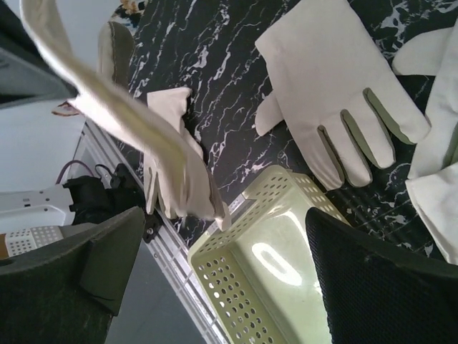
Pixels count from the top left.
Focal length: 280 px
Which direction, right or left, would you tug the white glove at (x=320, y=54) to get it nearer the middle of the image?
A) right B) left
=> B
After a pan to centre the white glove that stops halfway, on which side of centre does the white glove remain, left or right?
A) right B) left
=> A
